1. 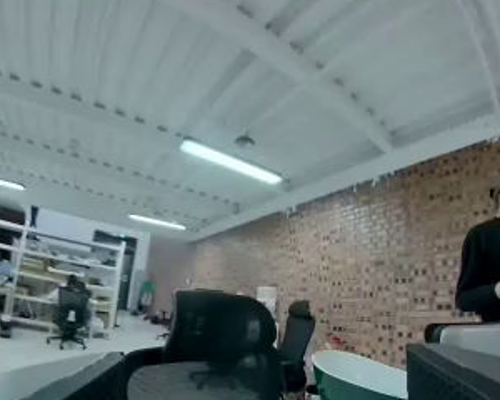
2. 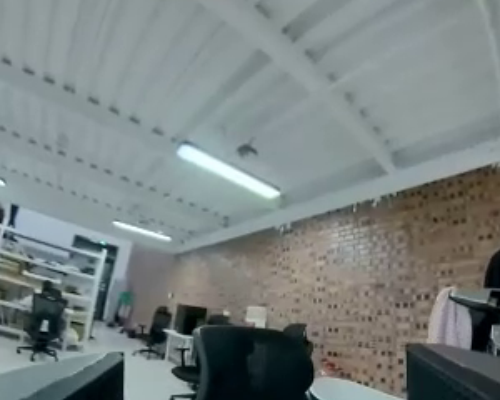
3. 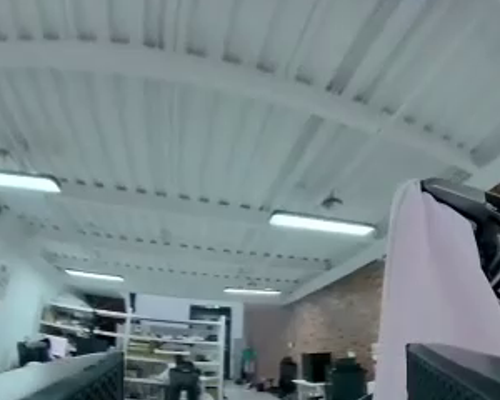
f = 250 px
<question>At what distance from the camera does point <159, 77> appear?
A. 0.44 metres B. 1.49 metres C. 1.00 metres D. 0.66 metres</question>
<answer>B.</answer>
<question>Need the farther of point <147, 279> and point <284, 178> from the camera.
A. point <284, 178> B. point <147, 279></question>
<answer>B.</answer>
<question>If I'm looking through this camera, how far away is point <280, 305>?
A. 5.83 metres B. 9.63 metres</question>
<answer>A.</answer>
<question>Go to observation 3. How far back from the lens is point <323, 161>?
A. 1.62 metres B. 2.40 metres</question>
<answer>B.</answer>
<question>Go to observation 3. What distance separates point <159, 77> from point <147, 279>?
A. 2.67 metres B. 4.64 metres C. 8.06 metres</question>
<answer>B.</answer>
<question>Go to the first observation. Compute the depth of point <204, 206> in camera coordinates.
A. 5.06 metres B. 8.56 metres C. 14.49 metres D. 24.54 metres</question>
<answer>A.</answer>
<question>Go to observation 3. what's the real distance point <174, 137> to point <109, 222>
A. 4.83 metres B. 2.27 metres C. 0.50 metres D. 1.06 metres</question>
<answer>B.</answer>
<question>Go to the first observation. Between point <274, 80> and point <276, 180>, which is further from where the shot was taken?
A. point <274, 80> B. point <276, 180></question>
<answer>B.</answer>
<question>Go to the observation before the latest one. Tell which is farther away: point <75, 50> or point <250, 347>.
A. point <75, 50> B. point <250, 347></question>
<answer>A.</answer>
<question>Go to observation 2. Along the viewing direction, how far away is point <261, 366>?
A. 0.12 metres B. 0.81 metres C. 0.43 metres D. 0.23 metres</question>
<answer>C.</answer>
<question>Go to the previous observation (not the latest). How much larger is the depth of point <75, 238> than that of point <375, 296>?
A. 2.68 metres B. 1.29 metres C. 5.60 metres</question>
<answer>A.</answer>
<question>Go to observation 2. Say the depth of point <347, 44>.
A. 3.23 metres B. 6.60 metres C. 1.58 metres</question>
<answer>C.</answer>
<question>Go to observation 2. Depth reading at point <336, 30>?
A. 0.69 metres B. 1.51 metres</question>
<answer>B.</answer>
